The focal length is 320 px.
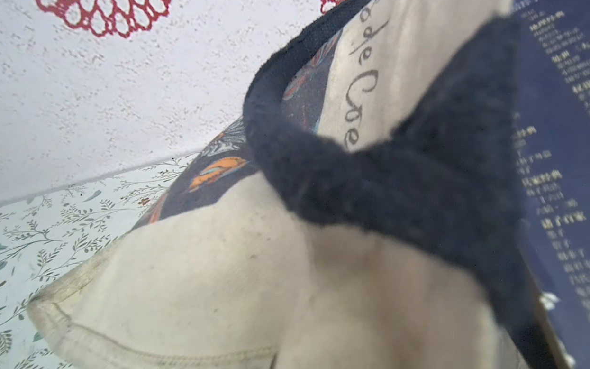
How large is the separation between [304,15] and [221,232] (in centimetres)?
44.4

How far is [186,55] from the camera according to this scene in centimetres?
48.4

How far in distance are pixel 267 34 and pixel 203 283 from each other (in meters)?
0.444

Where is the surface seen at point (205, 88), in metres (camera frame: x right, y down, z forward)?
(-0.141, -0.142, 0.516)

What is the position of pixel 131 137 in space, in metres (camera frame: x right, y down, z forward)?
(-0.267, -0.072, 0.537)

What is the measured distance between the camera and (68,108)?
0.495 meters

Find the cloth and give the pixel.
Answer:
(221,291)

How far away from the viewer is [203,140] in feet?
1.844

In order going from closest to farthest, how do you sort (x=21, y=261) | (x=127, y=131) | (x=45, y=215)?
(x=21, y=261) → (x=45, y=215) → (x=127, y=131)

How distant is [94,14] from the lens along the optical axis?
1.427 ft

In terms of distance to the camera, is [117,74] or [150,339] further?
[117,74]

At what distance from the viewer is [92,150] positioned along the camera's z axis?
1.760ft

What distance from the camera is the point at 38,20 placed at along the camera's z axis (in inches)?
16.84

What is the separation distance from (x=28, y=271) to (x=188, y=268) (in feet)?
1.317

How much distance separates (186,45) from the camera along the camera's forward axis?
0.476m

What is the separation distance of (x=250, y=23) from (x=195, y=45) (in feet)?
0.287

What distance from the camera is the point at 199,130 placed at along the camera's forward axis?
55.2cm

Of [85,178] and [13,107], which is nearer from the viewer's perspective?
[13,107]
